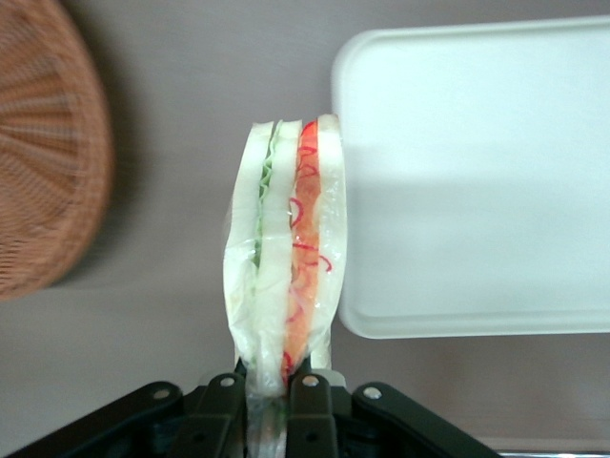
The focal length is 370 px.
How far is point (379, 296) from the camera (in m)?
0.35
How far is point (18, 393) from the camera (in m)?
0.41
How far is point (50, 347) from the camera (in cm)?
38.6
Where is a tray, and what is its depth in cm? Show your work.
Position in the image: (476, 181)
Edges: (469, 26), (478, 335)
Apparent size = sqrt((478 - 469)^2 + (335 - 26)^2) = 309 px
Actual size ≈ 26.8 cm
Depth = focal length * actual size / apparent size = 370 * 26.8 / 309 = 32.1 cm
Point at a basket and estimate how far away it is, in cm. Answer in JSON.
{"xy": [42, 154], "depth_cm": 30.6}
